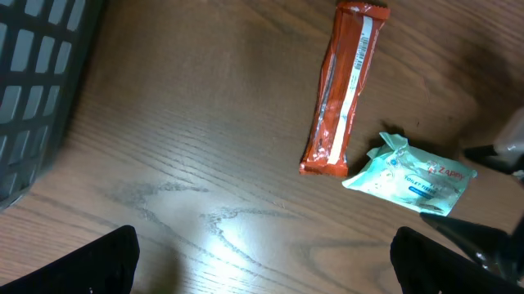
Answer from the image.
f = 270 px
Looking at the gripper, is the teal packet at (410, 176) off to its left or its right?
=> right
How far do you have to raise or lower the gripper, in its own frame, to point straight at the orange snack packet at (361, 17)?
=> 73 millimetres up
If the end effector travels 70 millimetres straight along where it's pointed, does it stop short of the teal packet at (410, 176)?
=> yes
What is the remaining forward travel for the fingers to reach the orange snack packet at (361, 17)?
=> 212 millimetres
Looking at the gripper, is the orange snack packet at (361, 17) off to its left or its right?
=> right
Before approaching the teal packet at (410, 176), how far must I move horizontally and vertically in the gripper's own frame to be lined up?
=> 156 millimetres right and 79 millimetres down
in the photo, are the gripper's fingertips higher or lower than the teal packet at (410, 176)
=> lower
